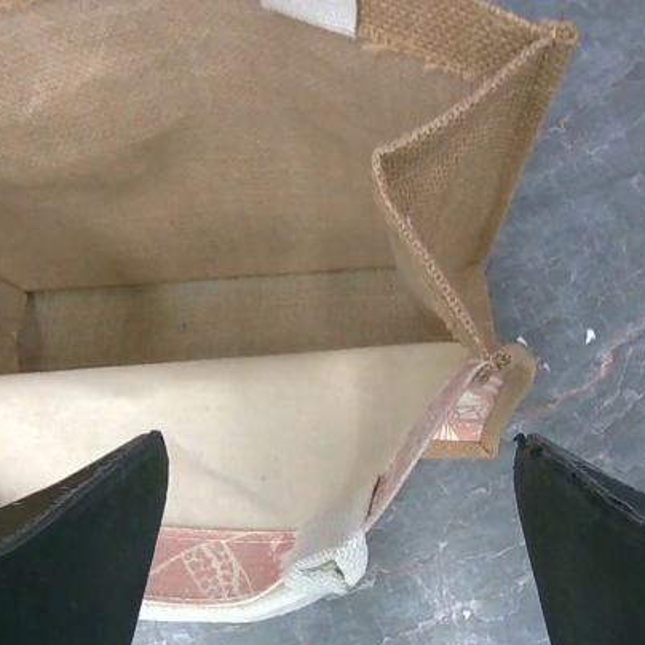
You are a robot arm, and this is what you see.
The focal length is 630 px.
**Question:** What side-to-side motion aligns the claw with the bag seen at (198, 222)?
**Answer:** 8.8 cm left

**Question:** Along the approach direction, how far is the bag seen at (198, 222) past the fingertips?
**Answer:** 24.0 cm

